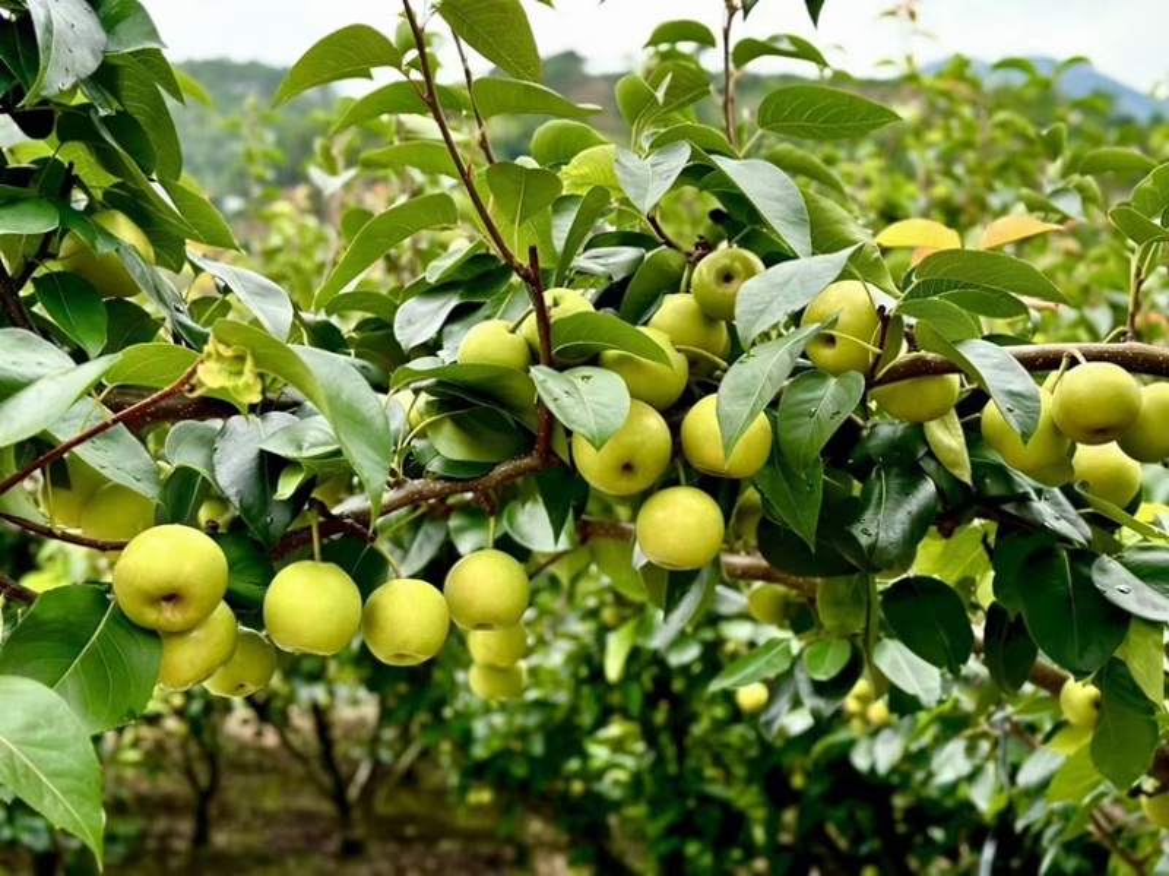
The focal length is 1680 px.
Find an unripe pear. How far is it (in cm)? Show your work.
Position in the image: (170, 578)
Opposite edges: (116, 597), (227, 560)
Size in the image = √((227 − 116)² + (597 − 560)²) = 117 px
True size ≈ 6.7 cm
Distance = focal length × true size / size in the image = 1680 × 6.7 / 117 = 96.2 cm
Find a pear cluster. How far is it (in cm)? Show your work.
Position in the image: (1089, 432)
Opposite edges: (988, 443), (1165, 421)
Size in the image = √((1165 − 988)² + (443 − 421)²) = 178 px
True size ≈ 11.2 cm
Distance = focal length × true size / size in the image = 1680 × 11.2 / 178 = 105.7 cm
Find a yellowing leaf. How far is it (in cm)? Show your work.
Position in the image: (919, 236)
Opposite edges: (878, 234), (960, 239)
Size in the image = √((960 − 878)² + (239 − 234)²) = 82 px
True size ≈ 6.3 cm
Distance = focal length × true size / size in the image = 1680 × 6.3 / 82 = 129.1 cm
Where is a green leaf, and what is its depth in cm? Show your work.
Position in the image: (326, 398)
Opposite edges: (221, 319), (387, 459)
Size in the image = √((387 − 221)² + (459 − 319)²) = 217 px
True size ≈ 11.2 cm
Distance = focal length × true size / size in the image = 1680 × 11.2 / 217 = 86.7 cm
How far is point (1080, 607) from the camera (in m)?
1.113
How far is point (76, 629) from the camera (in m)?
0.962
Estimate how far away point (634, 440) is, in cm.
103.0
